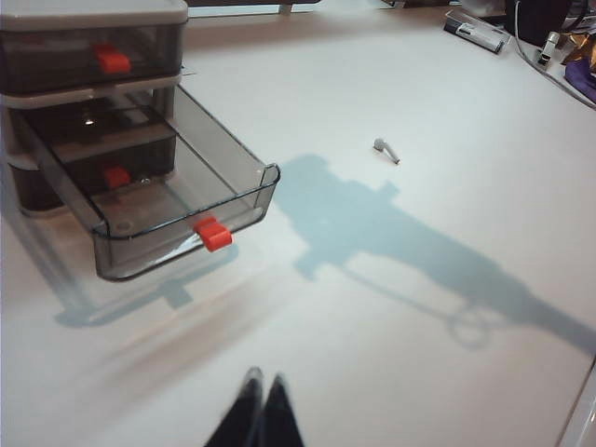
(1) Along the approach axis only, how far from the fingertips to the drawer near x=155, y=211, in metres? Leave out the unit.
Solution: 0.262
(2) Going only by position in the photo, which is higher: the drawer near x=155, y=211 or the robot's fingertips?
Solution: the drawer near x=155, y=211
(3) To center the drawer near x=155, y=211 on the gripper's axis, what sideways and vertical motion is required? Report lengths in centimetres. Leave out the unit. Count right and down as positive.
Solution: [-12.4, 9.0]
